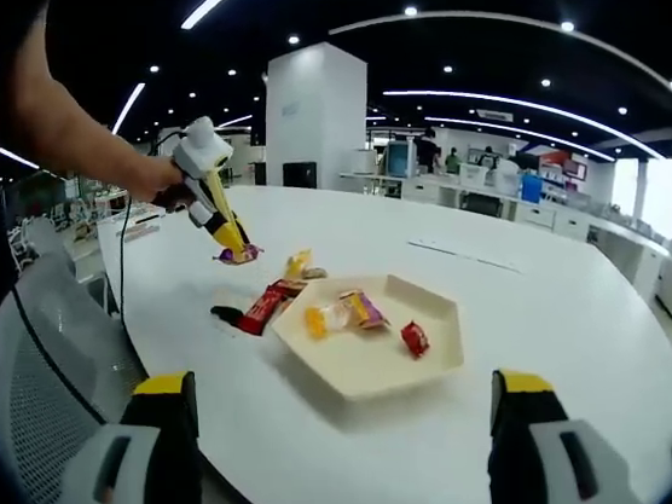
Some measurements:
How big is the depth gap between the surface at (270, 152) and the purple packet near (238, 255)? 2.925 m
How big is the depth gap between the surface at (551, 229) and the surface at (277, 409)? 1.495 m
How big is the depth gap between the surface at (320, 244) and the surface at (177, 169)? 0.299 m
Determine whether the tray near (378, 354) is located at a distance greater than 0.12 m from the camera. Yes
what is distance of the surface at (324, 361) to the camera 0.244 m
What is the distance between the tray near (378, 354) and the purple packet near (238, 255), measured point to point? 0.236 m
